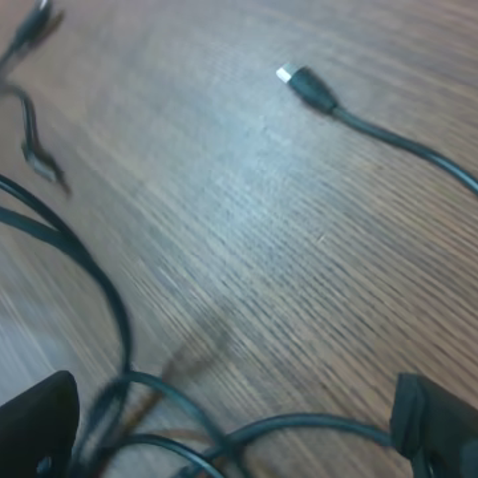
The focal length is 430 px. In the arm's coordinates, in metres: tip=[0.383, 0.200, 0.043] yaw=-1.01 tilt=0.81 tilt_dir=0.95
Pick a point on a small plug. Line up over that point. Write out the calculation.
Small plug: pixel (310, 88)
Where the gripper would land: (306, 388)
Error right in the picture ≈ 0.007 m
Error up in the picture ≈ 0.115 m
Picture right, in the arm's axes = (cos(yaw), sin(yaw)) = (cos(-1.01), sin(-1.01)) = (0.532, -0.847)
Picture up, in the arm's axes = (-sin(yaw), cos(yaw)) = (0.847, 0.532)
Move = error right × picture right + error up × picture up = 0.007 × (0.532, -0.847) + 0.115 × (0.847, 0.532) = (0.101, 0.055) m
Goal = tip + move = (0.383, 0.200) + (0.101, 0.055) = (0.484, 0.255) m
Distance to move = √(0.101² + 0.055²) = 0.115 m
Lined up before moving (within 0.02 m)? 0.115 ≥ 0.02, so no
